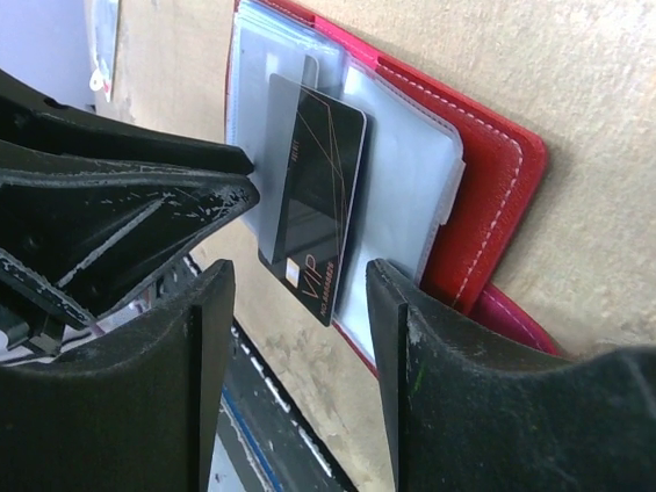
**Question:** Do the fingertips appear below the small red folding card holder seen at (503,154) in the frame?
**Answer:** Yes.

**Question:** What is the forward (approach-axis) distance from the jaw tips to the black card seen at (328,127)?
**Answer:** It's 3.5 cm.

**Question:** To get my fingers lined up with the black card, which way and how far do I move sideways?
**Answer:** Around 0.9 cm right.

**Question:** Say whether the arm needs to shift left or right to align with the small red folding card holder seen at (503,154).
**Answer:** For the small red folding card holder, it's right.

